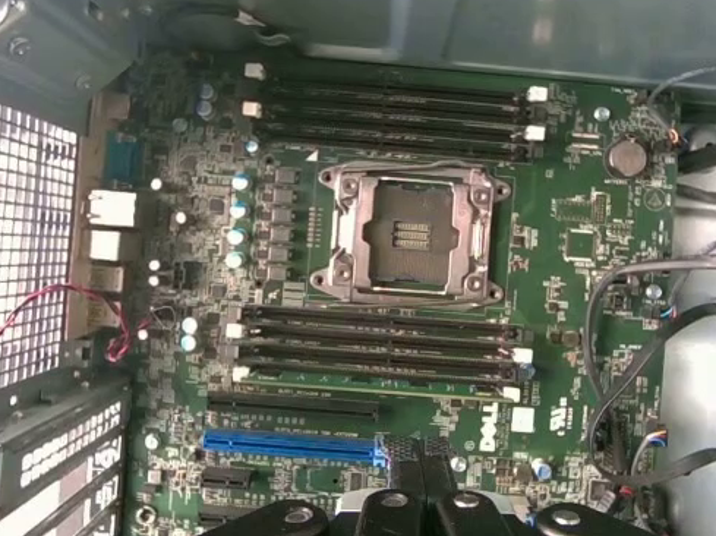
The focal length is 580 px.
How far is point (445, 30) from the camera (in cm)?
26.6
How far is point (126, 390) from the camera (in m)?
0.305
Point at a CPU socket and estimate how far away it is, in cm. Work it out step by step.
Position in the image: (412, 224)
Opposite edges: (333, 228), (489, 238)
Apparent size = √((489 - 333)² + (238 - 228)²) = 156 px
Physical size ≈ 8.4 cm
Distance = focal length · physical size / apparent size = 580 · 8.4 / 156 = 31.2 cm
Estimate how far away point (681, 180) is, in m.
0.334
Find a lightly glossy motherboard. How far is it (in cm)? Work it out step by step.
Position in the image: (379, 242)
Opposite edges: (131, 309), (589, 286)
Apparent size = √((589 - 131)² + (309 - 286)²) = 459 px
Physical size ≈ 24.9 cm
Distance = focal length · physical size / apparent size = 580 · 24.9 / 459 = 31.5 cm
